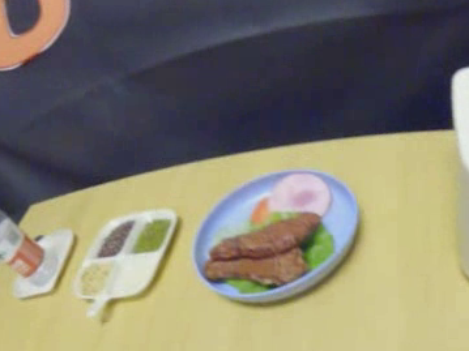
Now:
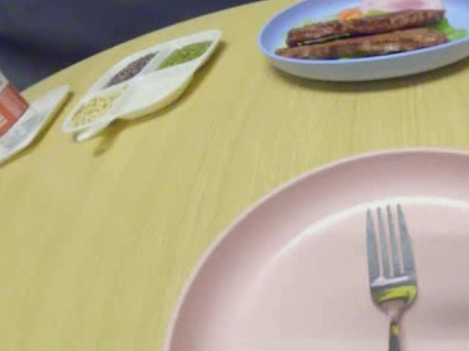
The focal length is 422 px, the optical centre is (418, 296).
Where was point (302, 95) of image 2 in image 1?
[222, 305]
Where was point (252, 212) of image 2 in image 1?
out of view
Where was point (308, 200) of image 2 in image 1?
out of view
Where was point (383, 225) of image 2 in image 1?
out of view
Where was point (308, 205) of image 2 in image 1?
out of view
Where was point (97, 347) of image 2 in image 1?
out of view
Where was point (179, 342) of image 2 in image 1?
out of view
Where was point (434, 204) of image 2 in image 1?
out of view
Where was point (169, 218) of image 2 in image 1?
out of view
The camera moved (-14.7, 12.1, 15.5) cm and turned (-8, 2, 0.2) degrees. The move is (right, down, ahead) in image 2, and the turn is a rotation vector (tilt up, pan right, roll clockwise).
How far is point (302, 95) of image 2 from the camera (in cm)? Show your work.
Same point in image 1: (222, 305)
Lens distortion: too large to triangulate
Depth by eye ≈ 26.4 cm
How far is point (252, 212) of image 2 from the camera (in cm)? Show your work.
Same point in image 1: out of view, so can't triangulate
Depth by eye ≈ 18.0 cm
